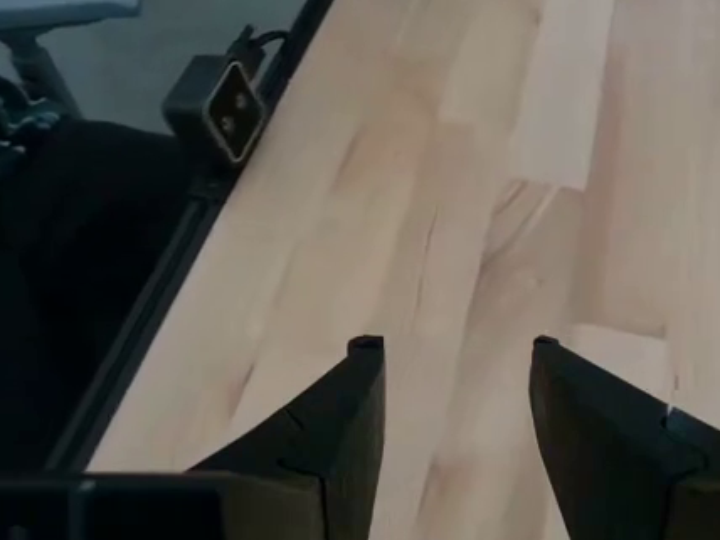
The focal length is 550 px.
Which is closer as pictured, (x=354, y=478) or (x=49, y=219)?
(x=354, y=478)

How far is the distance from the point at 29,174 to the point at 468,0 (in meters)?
0.448

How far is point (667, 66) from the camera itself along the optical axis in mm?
317

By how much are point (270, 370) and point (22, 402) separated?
27.9cm

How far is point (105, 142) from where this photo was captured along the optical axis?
0.571 m

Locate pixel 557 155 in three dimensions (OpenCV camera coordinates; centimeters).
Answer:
(11.1, -6.4, 29.6)

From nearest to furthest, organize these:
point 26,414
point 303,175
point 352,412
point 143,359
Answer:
point 352,412 → point 143,359 → point 303,175 → point 26,414

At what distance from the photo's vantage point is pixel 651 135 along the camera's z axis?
0.293 meters

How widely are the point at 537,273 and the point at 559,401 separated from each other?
18.5cm

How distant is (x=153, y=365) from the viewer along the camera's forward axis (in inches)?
10.68

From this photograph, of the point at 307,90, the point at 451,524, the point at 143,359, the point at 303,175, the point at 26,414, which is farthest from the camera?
the point at 26,414

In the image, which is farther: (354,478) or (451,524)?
(451,524)

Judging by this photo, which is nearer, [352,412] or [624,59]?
[352,412]

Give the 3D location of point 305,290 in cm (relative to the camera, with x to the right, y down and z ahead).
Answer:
(-2.7, 1.0, 27.9)

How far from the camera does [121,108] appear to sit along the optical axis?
1.661 meters

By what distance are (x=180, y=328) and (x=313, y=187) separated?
4.07 inches

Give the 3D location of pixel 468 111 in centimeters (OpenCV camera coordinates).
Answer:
(6.6, -9.5, 32.3)

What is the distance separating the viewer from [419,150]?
0.314 m

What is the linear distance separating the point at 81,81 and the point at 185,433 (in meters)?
1.800

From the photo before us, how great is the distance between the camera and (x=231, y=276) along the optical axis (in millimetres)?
290

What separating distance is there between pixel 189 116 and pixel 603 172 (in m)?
0.220

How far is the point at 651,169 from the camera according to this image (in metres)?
0.282

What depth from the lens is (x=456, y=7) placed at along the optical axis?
0.373 meters
